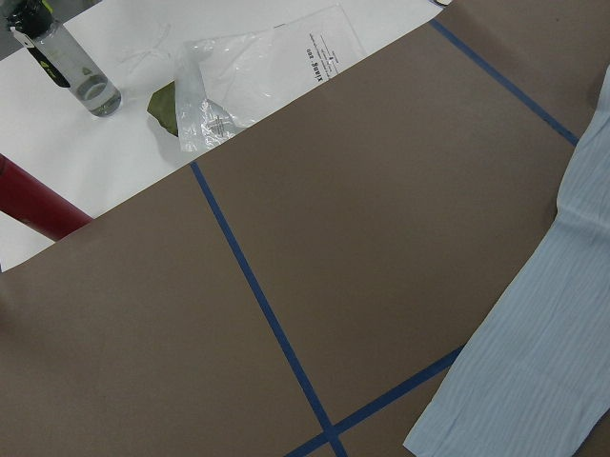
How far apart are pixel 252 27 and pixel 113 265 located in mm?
556

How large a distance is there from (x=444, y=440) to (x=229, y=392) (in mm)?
220

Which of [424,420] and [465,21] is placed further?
[465,21]

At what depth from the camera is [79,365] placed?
0.526m

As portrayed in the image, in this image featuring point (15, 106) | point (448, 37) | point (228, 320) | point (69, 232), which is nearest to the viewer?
point (228, 320)

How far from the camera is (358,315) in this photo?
47.6cm

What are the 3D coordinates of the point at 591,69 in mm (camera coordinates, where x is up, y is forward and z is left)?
(199, 543, -352)

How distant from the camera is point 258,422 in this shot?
452 millimetres

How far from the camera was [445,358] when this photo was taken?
43.8 cm

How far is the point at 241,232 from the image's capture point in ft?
1.822

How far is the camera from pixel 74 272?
0.586m

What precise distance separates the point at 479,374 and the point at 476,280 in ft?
0.314

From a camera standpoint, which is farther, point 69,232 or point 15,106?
point 15,106

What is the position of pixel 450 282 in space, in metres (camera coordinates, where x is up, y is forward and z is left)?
(-0.054, 0.470, -0.153)

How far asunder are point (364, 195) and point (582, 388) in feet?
0.963

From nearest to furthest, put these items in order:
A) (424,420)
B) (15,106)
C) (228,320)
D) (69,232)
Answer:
1. (424,420)
2. (228,320)
3. (69,232)
4. (15,106)

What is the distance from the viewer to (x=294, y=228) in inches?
21.31

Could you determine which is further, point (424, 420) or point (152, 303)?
point (152, 303)

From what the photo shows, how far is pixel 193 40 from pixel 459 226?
68.0 centimetres

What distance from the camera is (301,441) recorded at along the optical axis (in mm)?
435

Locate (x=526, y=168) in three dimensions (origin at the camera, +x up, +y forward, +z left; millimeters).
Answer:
(71, 505, -252)

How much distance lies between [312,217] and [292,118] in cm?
16.2

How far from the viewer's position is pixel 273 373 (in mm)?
470
